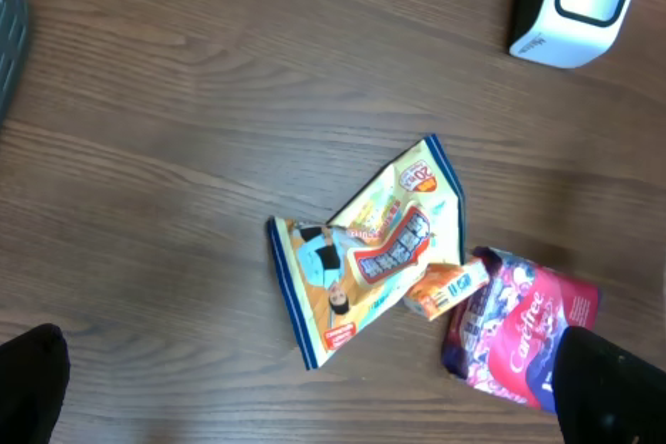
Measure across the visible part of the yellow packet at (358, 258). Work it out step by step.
True size ~ 19.5 cm
Opposite edges: (285, 298), (462, 204)
Size in pixels = sqrt((462 - 285)**2 + (298 - 204)**2) = 200 px
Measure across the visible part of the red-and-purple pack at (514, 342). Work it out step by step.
True size ~ 13.0 cm
Opposite edges: (496, 394), (541, 266)
Size in pixels = sqrt((541 - 496)**2 + (394 - 266)**2) = 136 px
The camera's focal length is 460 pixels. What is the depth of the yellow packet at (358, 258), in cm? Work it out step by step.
Distance = focal length * true size / size in pixels = 460 * 19.5 / 200 = 44.9 cm
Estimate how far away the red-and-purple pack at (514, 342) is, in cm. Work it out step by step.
Distance = focal length * true size / size in pixels = 460 * 13.0 / 136 = 44.0 cm
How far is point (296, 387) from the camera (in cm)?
45.3
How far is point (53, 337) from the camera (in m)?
0.09
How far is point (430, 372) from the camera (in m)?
0.48
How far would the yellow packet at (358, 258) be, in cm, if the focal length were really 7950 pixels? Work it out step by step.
Distance = focal length * true size / size in pixels = 7950 * 19.5 / 200 = 775.1 cm
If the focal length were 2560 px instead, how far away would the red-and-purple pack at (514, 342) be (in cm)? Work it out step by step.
Distance = focal length * true size / size in pixels = 2560 * 13.0 / 136 = 244.7 cm
